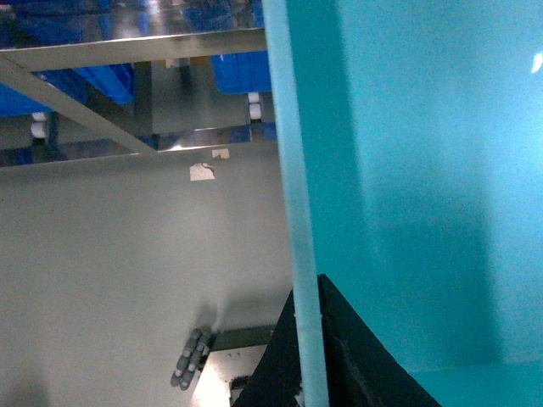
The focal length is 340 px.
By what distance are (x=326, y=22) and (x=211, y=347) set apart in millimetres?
889

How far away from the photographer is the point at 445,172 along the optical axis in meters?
0.154

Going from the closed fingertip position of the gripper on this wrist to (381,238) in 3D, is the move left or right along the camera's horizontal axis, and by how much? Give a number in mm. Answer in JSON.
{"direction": "right", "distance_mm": 37}

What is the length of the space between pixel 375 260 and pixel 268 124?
598mm

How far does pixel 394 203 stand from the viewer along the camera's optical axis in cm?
15.3

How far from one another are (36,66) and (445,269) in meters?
0.381

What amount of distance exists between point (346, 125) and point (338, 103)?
0.036 ft

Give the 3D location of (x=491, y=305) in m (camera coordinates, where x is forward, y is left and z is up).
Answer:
(0.164, -0.103, -0.045)

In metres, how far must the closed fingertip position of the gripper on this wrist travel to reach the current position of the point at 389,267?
0.069

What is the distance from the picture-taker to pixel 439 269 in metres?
0.162

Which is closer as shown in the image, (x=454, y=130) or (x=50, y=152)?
(x=454, y=130)

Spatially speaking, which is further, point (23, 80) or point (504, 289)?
point (23, 80)

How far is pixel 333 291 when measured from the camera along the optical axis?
0.285 ft

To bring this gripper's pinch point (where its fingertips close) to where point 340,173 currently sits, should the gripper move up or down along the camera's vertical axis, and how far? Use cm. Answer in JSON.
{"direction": "up", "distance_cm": 4.0}

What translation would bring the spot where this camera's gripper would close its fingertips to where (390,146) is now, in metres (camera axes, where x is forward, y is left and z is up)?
(0.048, -0.040, 0.051)

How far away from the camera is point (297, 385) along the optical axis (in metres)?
0.062

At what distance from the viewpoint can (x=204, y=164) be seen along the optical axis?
0.872 m

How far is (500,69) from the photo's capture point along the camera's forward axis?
0.158m

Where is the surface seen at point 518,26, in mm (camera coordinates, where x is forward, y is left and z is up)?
(158, -112, 86)

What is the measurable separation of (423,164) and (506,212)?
0.157 feet

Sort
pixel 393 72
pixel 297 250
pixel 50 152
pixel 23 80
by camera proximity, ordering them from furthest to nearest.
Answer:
pixel 50 152, pixel 23 80, pixel 393 72, pixel 297 250

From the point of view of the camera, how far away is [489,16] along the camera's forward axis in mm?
157

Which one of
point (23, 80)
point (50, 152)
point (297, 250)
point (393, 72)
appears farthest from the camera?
point (50, 152)

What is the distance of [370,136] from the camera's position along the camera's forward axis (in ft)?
0.483

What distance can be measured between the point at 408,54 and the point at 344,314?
12.9 cm

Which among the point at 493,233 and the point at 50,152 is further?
the point at 50,152

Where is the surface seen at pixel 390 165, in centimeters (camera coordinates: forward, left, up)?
(15.1, -4.9, 2.0)
